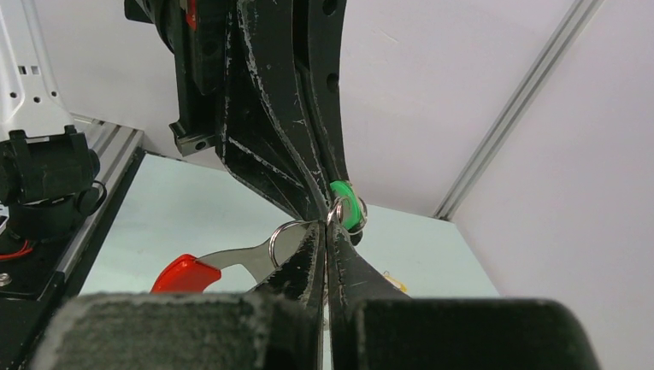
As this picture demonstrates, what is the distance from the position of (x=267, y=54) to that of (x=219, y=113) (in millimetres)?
48

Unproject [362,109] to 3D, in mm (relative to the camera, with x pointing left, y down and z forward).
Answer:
(-72, -156, 763)

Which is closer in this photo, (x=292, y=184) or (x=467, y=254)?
(x=292, y=184)

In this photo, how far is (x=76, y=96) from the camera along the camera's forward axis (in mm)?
674

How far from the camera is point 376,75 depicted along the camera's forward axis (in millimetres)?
726

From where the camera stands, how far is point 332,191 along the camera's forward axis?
168mm

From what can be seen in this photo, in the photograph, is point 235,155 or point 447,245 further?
point 447,245

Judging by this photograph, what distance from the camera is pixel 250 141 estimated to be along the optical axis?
0.182m

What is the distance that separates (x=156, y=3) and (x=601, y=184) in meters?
0.677

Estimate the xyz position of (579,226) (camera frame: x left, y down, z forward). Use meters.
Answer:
(-0.425, 0.071, 0.613)

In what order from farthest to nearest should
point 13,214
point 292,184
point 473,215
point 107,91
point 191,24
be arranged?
point 473,215 > point 107,91 > point 13,214 > point 292,184 > point 191,24

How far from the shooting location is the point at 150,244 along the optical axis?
0.511m

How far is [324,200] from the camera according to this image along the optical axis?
0.545 ft

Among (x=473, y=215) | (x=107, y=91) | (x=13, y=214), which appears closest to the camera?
(x=13, y=214)

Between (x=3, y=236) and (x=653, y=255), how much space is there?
2.761ft

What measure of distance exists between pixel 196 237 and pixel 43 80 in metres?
0.274

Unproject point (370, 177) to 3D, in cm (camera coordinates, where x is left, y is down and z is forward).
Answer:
(-10.2, -1.8, 86.3)

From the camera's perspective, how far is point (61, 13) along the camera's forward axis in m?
0.596

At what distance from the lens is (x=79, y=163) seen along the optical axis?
0.404 metres

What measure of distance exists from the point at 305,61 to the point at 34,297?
422 mm

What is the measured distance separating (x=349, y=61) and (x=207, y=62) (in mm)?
593

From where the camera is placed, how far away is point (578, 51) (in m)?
0.686
